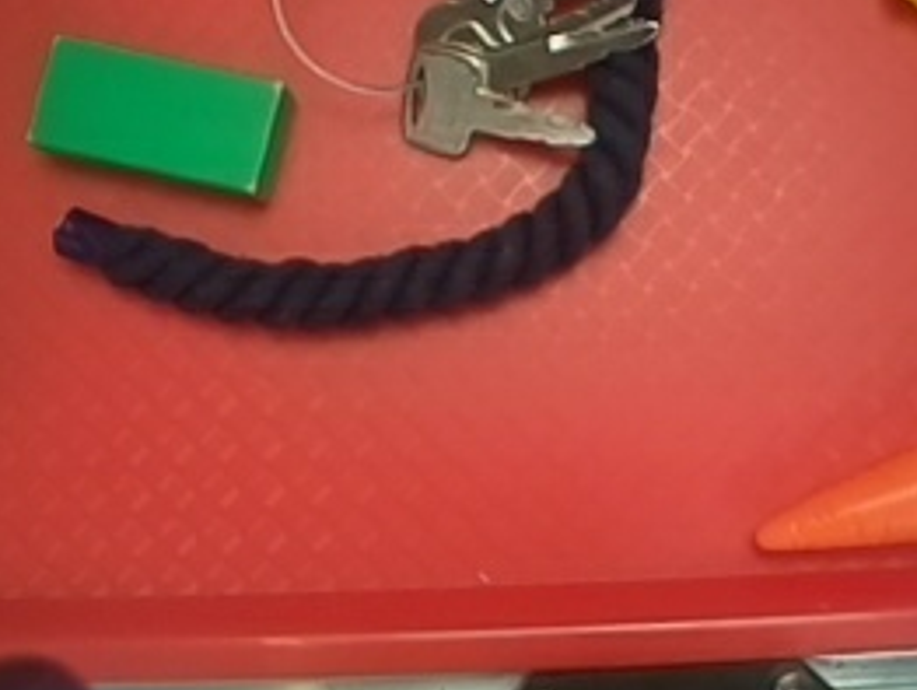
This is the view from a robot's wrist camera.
Which way the green block at (162, 120) moves to reach the red tray at (537, 555), left or right in the image: right.
For the green block at (162, 120) versus the red tray at (537, 555) in the camera frame, the vertical direction is up.
